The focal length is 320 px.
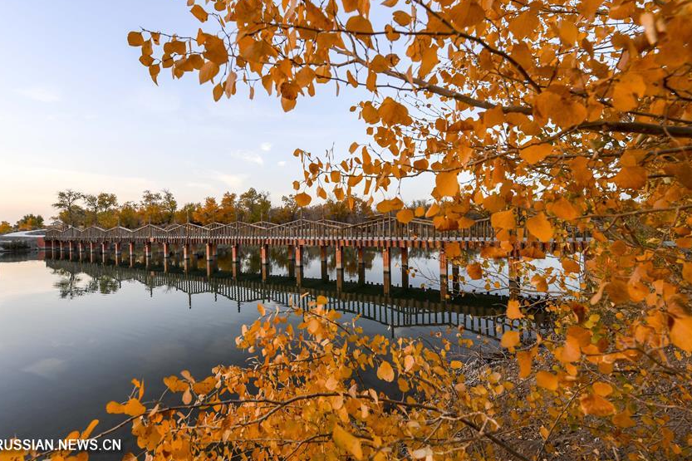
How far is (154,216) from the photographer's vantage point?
50.7 metres

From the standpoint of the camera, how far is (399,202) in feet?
4.02

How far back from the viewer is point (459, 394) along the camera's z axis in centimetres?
232

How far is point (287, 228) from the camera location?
2227cm

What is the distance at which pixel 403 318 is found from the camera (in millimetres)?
12538

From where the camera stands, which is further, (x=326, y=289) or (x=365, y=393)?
(x=326, y=289)

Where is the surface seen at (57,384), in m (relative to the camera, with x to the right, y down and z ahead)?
(-6.99, 3.74, 7.74)

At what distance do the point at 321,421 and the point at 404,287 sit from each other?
16.7m

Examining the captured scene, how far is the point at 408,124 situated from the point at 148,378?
9.55m

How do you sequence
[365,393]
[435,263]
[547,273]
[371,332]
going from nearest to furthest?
[365,393], [547,273], [371,332], [435,263]

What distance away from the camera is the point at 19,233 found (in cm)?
5977

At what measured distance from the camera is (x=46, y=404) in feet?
22.8

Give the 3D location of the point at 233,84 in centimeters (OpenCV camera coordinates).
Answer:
(-36, -46, 99)

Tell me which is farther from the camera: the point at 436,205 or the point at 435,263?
the point at 435,263

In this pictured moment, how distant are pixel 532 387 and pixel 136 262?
3669 centimetres

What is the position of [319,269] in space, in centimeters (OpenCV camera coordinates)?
(-227, 326, 2717)

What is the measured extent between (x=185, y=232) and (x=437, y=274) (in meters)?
21.3

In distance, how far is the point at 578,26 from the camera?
105 centimetres

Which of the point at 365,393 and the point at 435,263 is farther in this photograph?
the point at 435,263

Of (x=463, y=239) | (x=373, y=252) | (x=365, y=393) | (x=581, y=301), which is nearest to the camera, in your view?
(x=365, y=393)

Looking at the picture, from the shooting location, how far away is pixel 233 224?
84.3 feet

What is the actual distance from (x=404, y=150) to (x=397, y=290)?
54.6 feet

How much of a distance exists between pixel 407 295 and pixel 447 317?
4372mm
